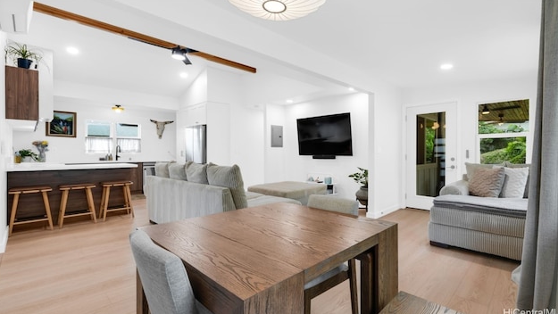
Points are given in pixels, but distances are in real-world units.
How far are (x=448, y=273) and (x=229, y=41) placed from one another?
9.67ft

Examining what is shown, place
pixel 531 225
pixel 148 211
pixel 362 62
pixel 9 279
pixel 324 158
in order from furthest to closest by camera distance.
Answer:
pixel 324 158 → pixel 148 211 → pixel 362 62 → pixel 9 279 → pixel 531 225

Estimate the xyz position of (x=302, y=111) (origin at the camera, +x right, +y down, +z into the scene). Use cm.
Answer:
(54, -106, 623)

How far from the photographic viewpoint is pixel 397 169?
16.7ft

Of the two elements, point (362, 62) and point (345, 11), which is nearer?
point (345, 11)

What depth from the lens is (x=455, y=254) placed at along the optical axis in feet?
9.63

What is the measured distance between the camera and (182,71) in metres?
6.20

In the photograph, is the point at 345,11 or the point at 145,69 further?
the point at 145,69

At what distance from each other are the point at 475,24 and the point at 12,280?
491cm

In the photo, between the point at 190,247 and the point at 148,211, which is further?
the point at 148,211

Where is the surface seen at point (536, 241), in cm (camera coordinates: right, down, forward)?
(105, 35, 109)

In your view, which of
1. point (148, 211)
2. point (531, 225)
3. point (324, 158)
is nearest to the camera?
point (531, 225)

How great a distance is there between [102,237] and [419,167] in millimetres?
5301

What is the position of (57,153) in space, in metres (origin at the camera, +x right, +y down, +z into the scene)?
(-5.31, -0.07, 6.39)

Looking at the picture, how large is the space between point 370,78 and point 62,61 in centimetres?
587

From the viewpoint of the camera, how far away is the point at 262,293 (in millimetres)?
752

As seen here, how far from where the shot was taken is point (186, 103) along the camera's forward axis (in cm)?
701

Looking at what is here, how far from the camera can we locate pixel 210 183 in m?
3.03

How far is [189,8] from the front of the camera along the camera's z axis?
215cm

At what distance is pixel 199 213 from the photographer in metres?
3.06

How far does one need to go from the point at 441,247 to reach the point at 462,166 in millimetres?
2123

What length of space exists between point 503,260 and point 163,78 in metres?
6.93

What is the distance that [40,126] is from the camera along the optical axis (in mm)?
6117
